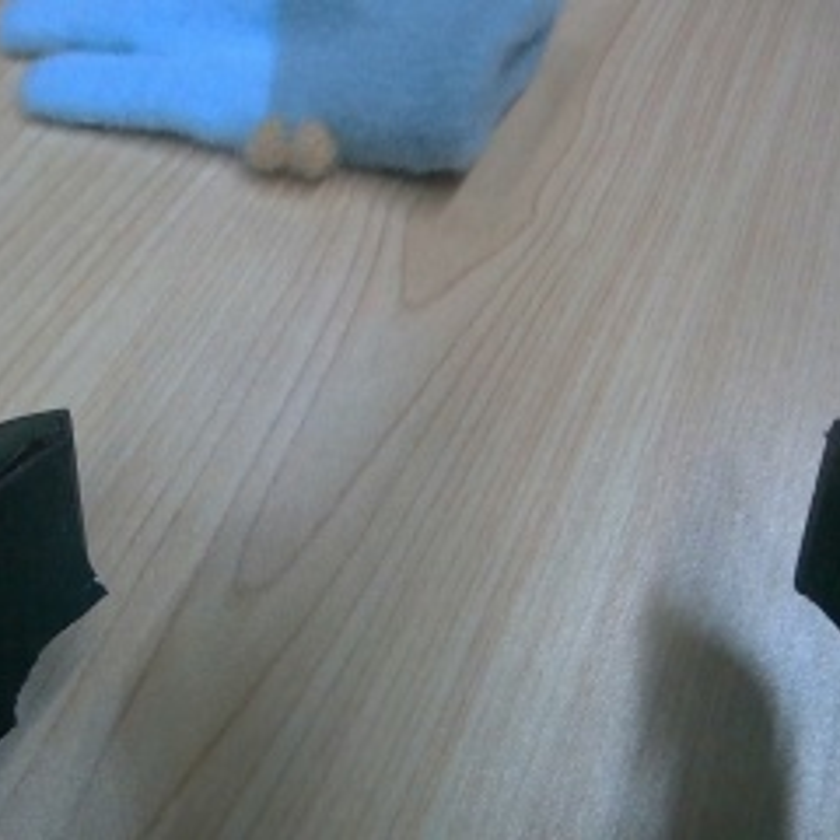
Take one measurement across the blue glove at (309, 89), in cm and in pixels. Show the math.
Physical size ≈ 11.0 cm
Edge pixels: (22, 89), (523, 89)
Apparent size = 523 - 22 = 501 px
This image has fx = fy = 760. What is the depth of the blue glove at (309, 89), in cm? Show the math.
Depth = focal length × physical size / apparent size = 760 × 11.0 / 501 = 16.7 cm
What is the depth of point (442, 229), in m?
0.147
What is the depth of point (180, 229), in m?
0.149
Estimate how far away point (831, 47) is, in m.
0.176
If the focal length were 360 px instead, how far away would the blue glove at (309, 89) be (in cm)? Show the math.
Depth = focal length × physical size / apparent size = 360 × 11.0 / 501 = 7.9 cm
